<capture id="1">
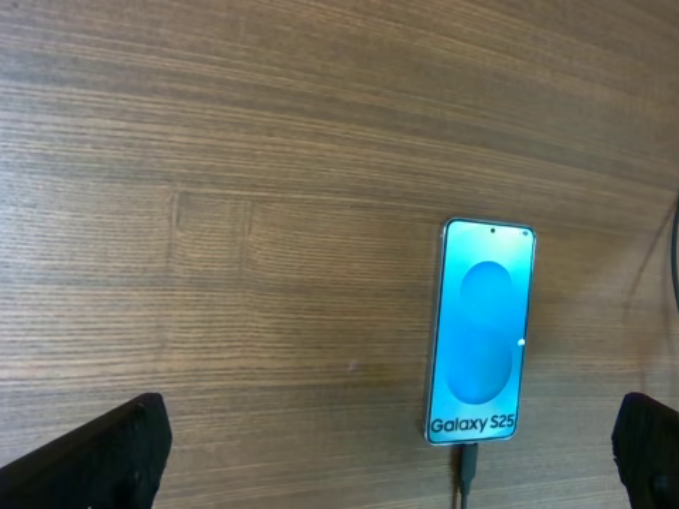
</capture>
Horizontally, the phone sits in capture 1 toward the right.
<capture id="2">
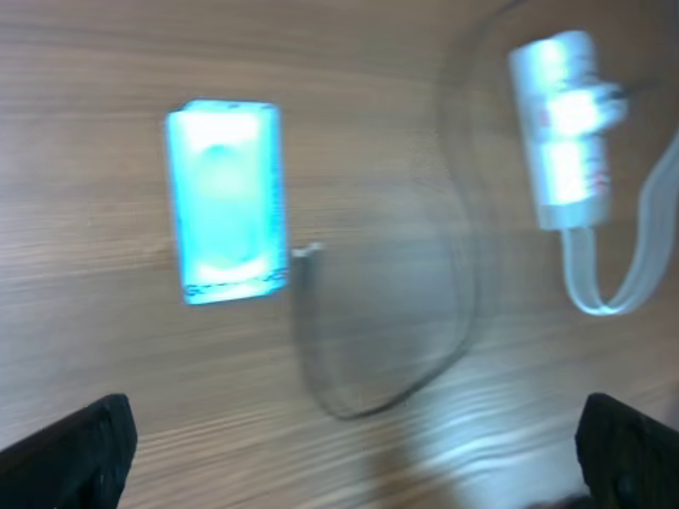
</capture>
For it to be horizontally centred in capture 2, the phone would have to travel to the right.
